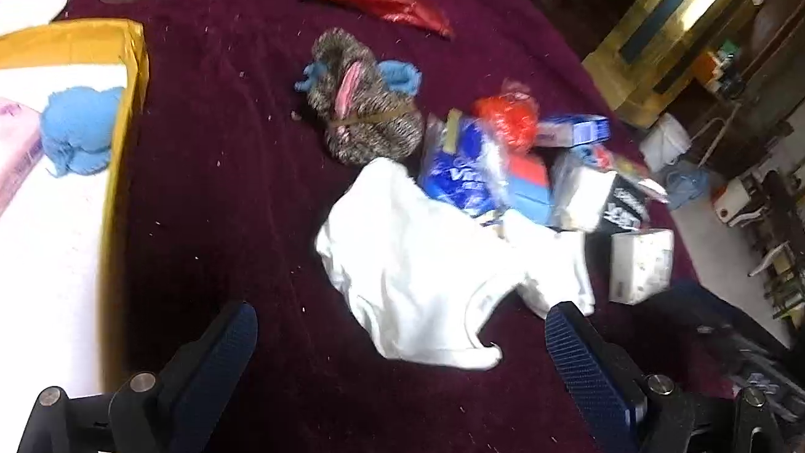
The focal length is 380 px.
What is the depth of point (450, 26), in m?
0.410
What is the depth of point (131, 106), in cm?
14.4
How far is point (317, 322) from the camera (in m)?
0.168
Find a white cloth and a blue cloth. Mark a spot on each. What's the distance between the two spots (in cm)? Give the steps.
White cloth: pixel (418, 272), depth ≈ 16.8 cm
Blue cloth: pixel (80, 117), depth ≈ 13.4 cm
Gap in the image plane ≈ 18.2 cm
Depth gap = 16.8 - 13.4 = 3.4 cm
Total distance = √(gap in the image plane² + depth gap²) = √(18.2² + 3.4²) = 18.5 cm
